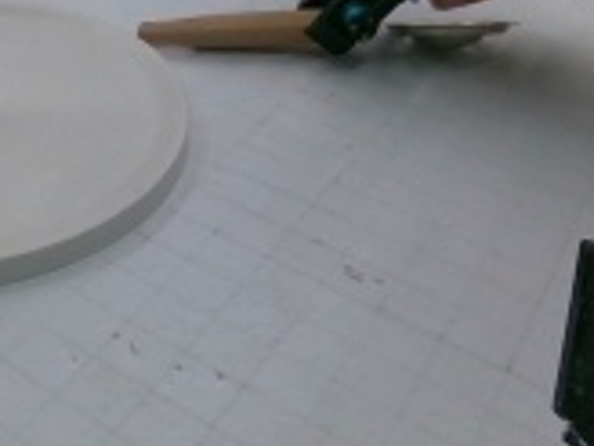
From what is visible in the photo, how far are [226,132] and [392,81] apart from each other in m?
0.105

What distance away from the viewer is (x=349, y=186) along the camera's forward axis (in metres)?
0.350

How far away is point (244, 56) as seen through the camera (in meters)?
0.423

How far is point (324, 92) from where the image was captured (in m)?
0.407

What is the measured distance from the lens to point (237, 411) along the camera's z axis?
0.251 m

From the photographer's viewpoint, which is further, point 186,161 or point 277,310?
point 186,161

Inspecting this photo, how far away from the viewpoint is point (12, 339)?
0.256m

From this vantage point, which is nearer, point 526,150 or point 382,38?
point 526,150

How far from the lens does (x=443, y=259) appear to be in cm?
32.2

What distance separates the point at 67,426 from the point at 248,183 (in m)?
0.142

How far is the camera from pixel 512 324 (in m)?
0.301

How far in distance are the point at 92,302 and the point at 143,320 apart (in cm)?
2.0

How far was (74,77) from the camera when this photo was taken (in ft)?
1.200

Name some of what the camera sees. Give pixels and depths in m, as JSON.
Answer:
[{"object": "handle", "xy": [240, 30], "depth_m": 0.414}]

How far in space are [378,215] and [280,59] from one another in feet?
0.425

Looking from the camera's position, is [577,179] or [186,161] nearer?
[186,161]

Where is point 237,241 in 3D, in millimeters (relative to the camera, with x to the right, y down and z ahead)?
(-24, 7, 312)

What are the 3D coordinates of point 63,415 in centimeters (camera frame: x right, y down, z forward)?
(-7.3, 6.0, 23.8)
